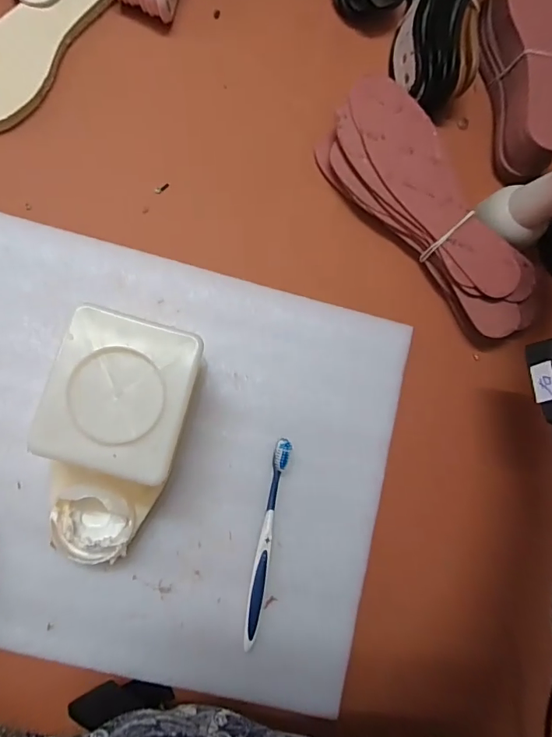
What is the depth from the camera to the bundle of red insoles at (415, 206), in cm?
48.4
